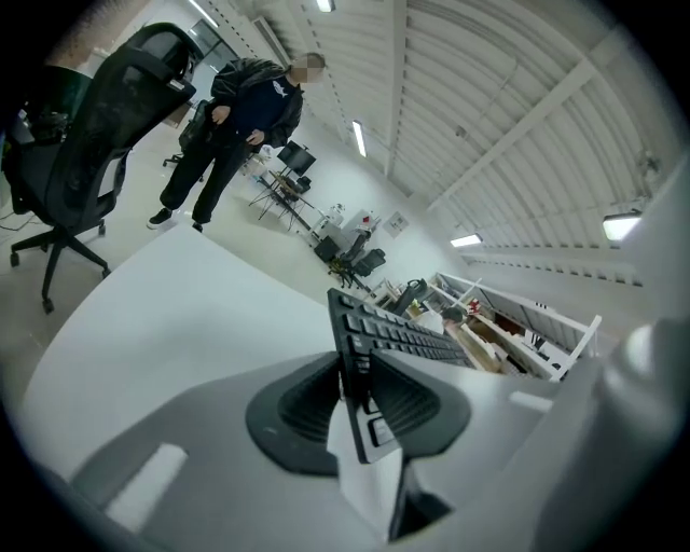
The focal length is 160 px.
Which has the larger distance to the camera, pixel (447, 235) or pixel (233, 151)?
pixel (447, 235)
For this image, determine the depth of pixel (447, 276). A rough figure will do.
about 3.4 metres
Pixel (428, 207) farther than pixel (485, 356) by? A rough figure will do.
about 2.4 metres
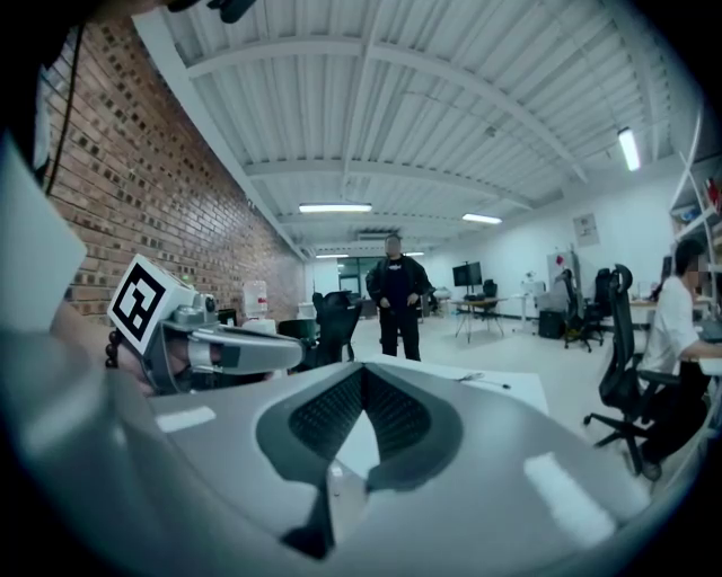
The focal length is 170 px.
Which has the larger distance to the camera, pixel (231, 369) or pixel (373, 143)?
pixel (373, 143)
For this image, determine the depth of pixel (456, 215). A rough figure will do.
about 4.0 metres
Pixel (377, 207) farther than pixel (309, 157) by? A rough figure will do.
about 1.7 metres
